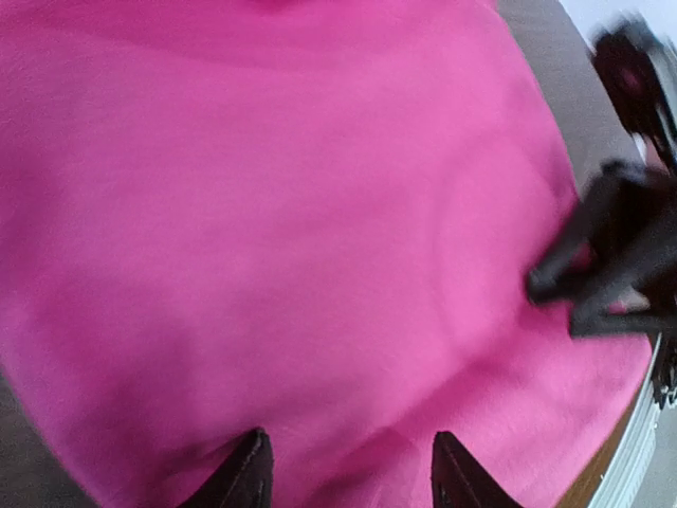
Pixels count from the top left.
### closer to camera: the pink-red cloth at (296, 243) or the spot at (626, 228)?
The pink-red cloth at (296, 243)

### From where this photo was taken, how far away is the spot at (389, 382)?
11.2 centimeters

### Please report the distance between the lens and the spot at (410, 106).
12.5 centimeters

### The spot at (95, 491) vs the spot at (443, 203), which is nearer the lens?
The spot at (95, 491)

